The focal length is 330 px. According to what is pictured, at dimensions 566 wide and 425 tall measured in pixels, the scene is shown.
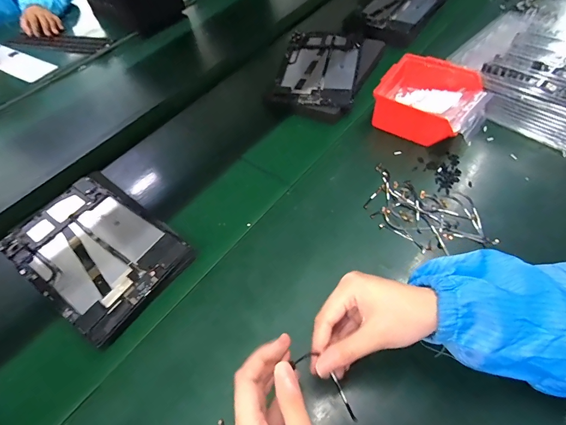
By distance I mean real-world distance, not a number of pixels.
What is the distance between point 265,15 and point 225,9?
0.176 meters

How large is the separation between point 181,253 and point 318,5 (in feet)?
4.726

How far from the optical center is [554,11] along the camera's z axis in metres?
0.631

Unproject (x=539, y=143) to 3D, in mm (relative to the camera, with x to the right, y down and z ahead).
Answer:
(380, -102, 486)

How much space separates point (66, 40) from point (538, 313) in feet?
3.453

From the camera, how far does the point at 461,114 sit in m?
0.464

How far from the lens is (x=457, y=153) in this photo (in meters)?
0.491

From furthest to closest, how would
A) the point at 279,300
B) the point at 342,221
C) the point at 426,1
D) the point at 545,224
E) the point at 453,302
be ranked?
the point at 426,1 → the point at 545,224 → the point at 342,221 → the point at 279,300 → the point at 453,302

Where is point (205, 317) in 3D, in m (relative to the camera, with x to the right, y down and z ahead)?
(-0.091, 0.124, 0.386)

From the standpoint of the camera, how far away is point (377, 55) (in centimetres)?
63.0

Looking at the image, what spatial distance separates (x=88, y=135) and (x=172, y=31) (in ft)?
1.724

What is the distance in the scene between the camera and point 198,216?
0.482 m

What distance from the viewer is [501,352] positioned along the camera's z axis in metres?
0.251

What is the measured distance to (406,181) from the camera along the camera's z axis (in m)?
0.471

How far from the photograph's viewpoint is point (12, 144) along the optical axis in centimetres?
102.6

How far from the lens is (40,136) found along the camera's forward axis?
106.5 cm

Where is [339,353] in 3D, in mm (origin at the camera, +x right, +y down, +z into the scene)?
(45, 111, 259)

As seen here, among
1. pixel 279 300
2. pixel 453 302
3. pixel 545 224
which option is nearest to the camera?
pixel 453 302

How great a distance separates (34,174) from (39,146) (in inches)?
3.96

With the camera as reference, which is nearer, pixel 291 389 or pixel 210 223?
pixel 291 389

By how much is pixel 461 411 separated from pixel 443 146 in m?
0.355

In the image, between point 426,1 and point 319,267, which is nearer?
point 319,267

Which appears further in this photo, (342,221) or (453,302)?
(342,221)
